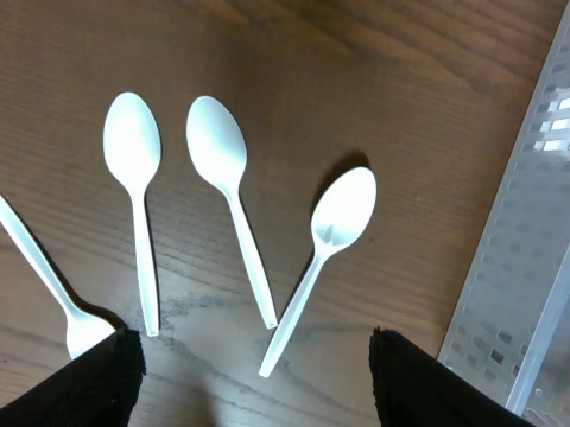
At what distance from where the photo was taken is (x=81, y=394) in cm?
6.3

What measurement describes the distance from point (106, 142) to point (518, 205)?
27.9 centimetres

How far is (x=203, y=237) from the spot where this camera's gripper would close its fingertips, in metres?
0.18

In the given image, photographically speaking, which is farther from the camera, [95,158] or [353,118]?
[353,118]

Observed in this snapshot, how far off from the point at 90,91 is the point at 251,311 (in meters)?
0.19

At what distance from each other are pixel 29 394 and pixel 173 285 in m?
0.21

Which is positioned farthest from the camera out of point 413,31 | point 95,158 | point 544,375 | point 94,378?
point 544,375

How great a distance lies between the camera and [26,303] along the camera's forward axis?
0.25 metres

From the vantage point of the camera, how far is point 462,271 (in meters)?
0.30

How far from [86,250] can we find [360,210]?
191mm

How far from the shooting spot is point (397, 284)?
293mm

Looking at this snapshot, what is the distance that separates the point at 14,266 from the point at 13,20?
161 mm

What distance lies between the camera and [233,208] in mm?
265

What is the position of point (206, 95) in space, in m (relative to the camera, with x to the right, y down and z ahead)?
(-0.053, -0.079, 0.253)

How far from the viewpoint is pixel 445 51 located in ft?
0.90

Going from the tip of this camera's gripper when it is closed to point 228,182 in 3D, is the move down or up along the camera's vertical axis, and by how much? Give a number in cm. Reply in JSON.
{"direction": "up", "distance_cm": 5.5}

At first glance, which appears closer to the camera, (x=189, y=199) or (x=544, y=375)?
(x=189, y=199)

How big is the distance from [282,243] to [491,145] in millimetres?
166

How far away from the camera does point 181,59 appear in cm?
24.8

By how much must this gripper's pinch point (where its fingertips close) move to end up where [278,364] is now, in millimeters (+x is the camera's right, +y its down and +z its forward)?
(4, 79, 194)

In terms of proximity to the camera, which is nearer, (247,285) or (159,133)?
(159,133)

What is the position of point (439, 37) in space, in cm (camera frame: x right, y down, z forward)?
(10.5, -12.0, 27.1)

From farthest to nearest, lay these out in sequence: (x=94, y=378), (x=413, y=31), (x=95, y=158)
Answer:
(x=413, y=31)
(x=95, y=158)
(x=94, y=378)

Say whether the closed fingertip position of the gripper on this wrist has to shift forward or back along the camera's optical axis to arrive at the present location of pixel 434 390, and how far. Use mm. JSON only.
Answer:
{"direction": "back", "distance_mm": 28}

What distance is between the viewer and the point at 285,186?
0.27 meters

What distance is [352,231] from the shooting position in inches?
10.71

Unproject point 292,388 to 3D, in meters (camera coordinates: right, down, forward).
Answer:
(0.005, 0.133, 0.293)
